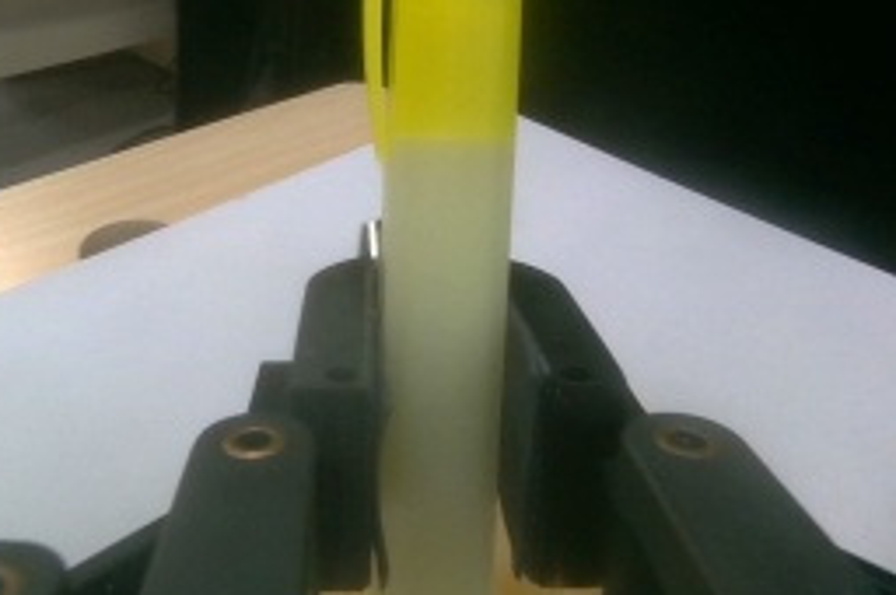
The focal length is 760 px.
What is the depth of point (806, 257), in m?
0.375
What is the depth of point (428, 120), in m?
0.085
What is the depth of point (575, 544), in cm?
8.0
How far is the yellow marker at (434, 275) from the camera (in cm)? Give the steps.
Real span: about 1.4 cm
Opposite edges: (383, 274), (506, 278)
Span in the image = sqrt((506 - 383)^2 + (278 - 274)^2) = 123 px
Distance from the camera = focal length * real span / span in the image = 760 * 1.4 / 123 = 8.7 cm
